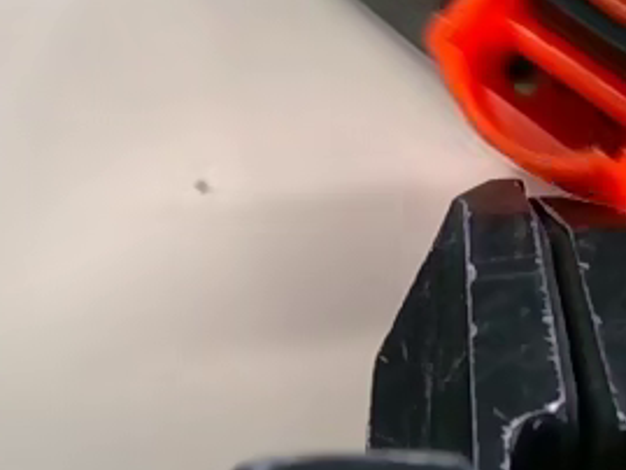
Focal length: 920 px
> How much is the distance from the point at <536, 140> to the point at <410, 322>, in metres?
0.030 metres
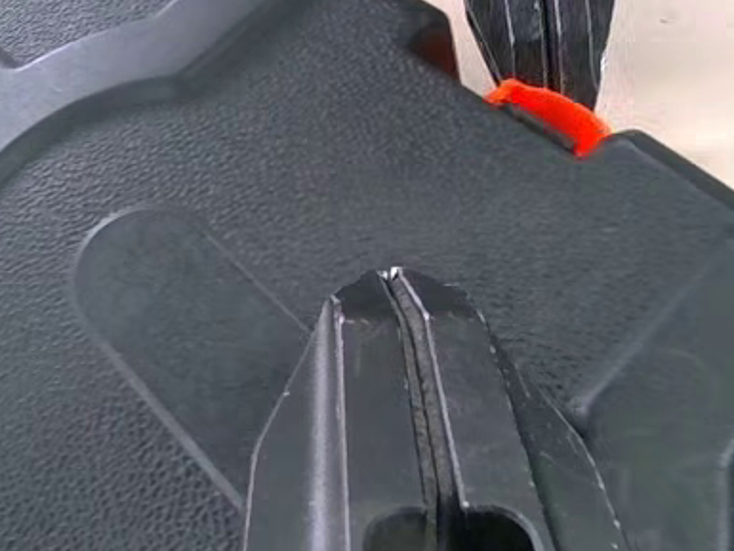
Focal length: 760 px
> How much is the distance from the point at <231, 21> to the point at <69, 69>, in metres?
0.031 metres
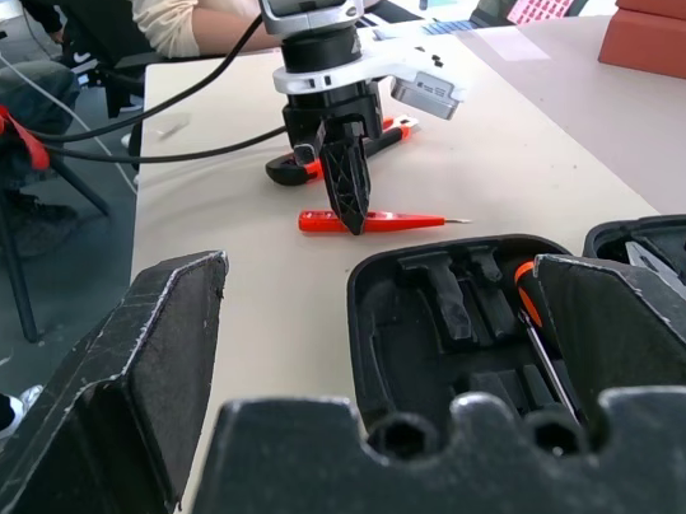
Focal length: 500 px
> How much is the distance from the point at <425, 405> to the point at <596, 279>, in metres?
0.181 metres
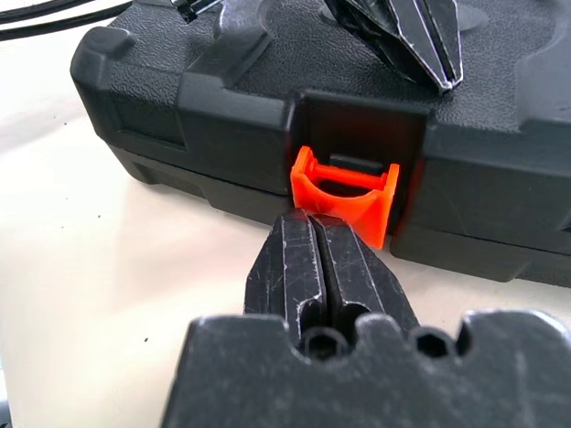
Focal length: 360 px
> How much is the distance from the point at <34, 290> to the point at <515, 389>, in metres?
0.164 metres
